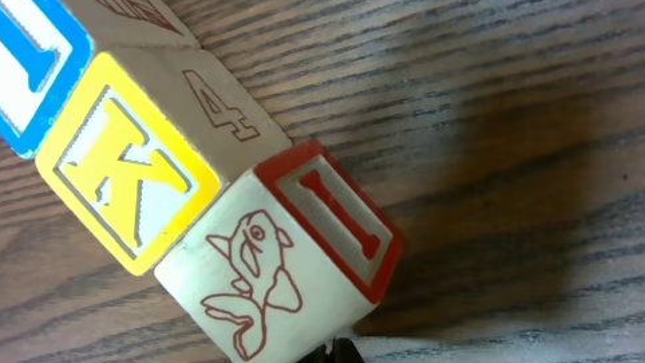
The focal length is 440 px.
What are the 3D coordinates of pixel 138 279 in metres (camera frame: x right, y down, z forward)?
(-0.053, 0.028, 0.123)

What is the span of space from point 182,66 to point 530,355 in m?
0.093

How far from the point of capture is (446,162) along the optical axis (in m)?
0.088

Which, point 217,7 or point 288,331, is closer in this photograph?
point 288,331

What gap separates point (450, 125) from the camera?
0.086m

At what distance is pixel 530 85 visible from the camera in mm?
80

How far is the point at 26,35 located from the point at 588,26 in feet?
0.307

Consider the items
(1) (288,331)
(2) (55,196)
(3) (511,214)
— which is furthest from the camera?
(2) (55,196)

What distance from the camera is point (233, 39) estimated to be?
0.315 feet

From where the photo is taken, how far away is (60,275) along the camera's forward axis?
13.3 centimetres

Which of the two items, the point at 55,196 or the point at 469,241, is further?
the point at 55,196

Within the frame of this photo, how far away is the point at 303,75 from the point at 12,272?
0.120 metres

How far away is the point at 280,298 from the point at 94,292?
9.2 centimetres

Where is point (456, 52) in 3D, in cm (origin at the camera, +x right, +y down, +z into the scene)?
(2.5, -2.4, 8.2)

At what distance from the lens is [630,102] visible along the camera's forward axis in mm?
75

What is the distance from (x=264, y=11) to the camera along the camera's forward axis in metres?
0.092

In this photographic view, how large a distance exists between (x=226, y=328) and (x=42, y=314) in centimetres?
10.7

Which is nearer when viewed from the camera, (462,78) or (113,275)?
(462,78)

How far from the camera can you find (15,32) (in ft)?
0.237

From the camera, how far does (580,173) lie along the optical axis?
8.0 cm

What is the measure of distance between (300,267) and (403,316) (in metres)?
0.047

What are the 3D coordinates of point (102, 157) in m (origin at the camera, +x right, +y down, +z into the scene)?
(-0.035, -0.004, 0.070)

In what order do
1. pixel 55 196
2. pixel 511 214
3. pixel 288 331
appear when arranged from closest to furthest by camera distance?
pixel 288 331, pixel 511 214, pixel 55 196
